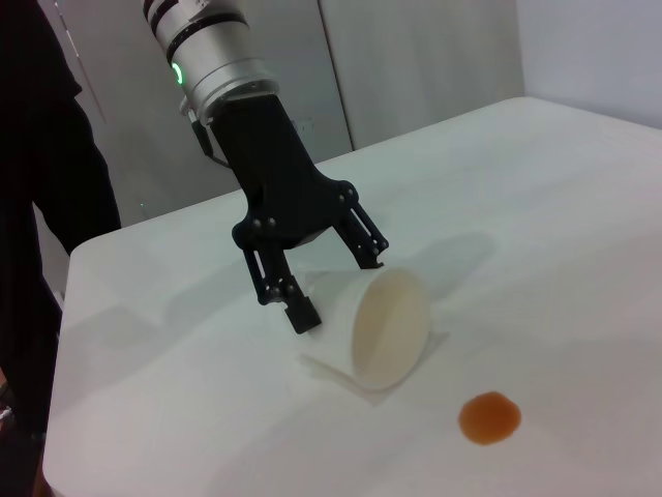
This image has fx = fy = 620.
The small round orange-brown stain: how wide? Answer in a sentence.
The estimated width of the small round orange-brown stain is 0.034 m.
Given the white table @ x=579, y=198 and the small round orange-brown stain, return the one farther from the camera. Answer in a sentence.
Between the white table and the small round orange-brown stain, the greater distance from the camera belongs to the white table.
